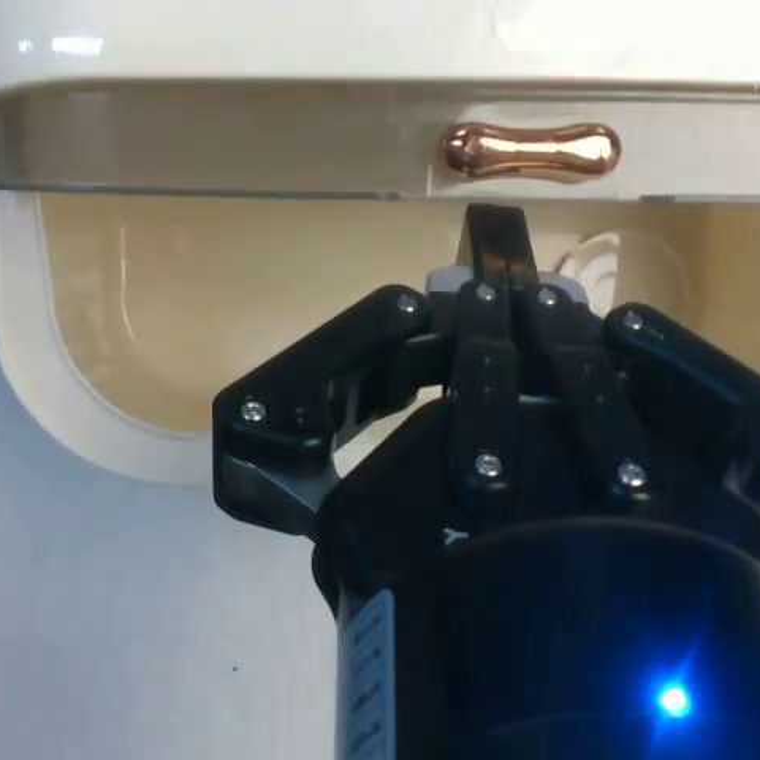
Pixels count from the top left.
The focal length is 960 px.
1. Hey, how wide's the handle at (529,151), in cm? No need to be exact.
Roughly 1 cm.
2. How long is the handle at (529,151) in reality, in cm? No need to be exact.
Roughly 5 cm.
